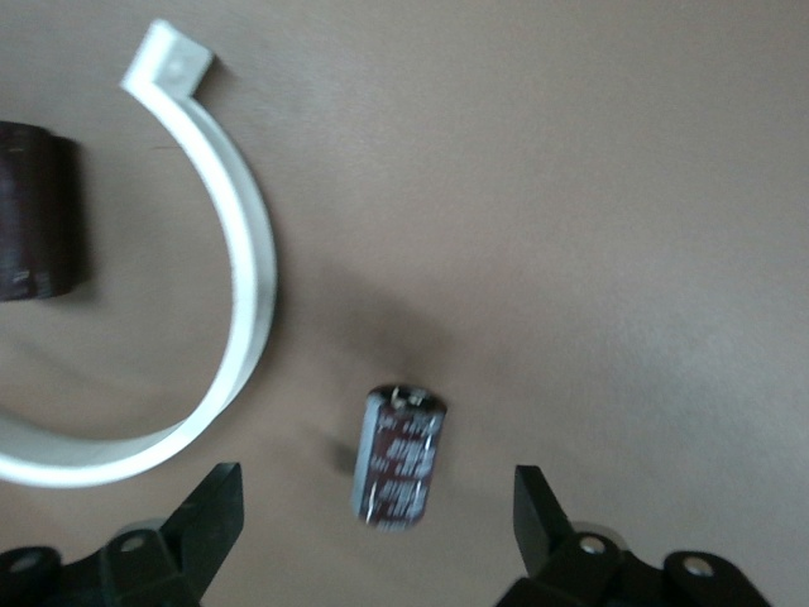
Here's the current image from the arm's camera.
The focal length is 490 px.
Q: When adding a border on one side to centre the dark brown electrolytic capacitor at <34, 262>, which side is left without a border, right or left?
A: right
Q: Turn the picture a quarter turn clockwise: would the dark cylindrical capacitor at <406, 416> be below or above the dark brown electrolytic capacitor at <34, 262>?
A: below
